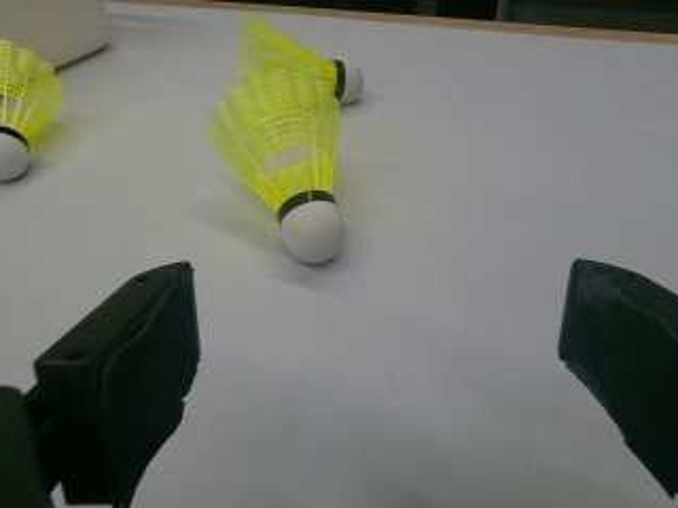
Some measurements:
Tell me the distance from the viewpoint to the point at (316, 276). ~7.6 inches
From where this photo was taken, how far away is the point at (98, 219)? ~9.1 inches
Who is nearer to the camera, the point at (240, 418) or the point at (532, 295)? the point at (240, 418)
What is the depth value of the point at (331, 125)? ~8.3 inches
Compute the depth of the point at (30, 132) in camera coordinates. ~10.9 inches
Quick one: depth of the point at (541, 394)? ~5.7 inches
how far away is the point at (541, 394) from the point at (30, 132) ~12.0 inches
